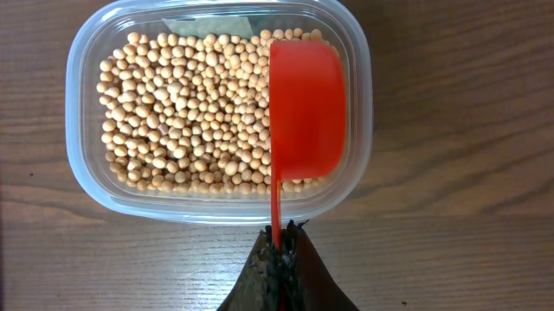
- does the point at (378, 212) sit further than 450 mm away from the lens
A: Yes
B: No
- B
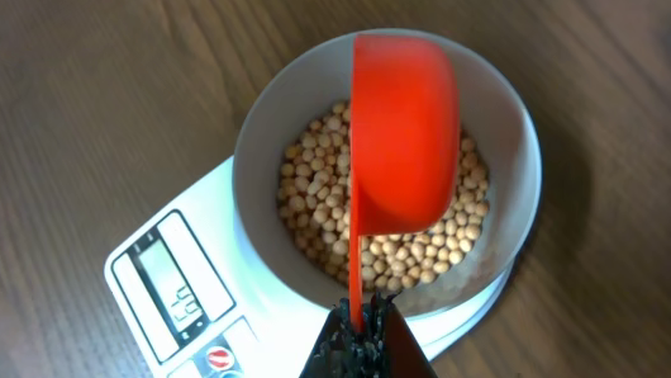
- does the point at (298, 330) sit further than 300 mm away from the lens
A: Yes
B: No
- B
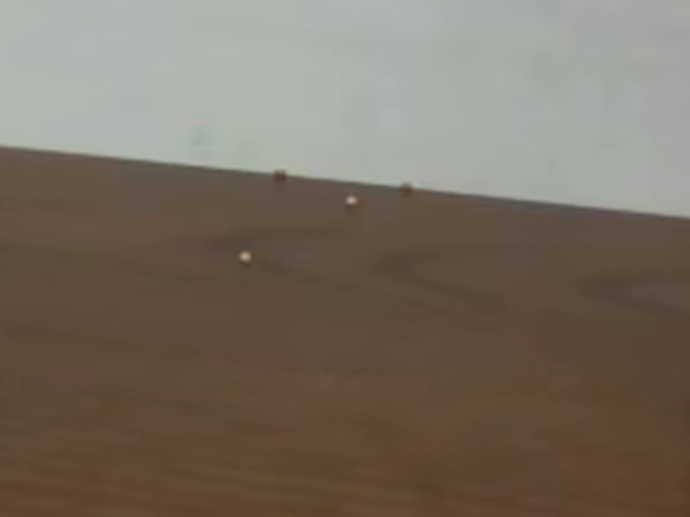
- does the point at (468, 430) sit further than 800 mm away from the lens
A: No
B: Yes
- A
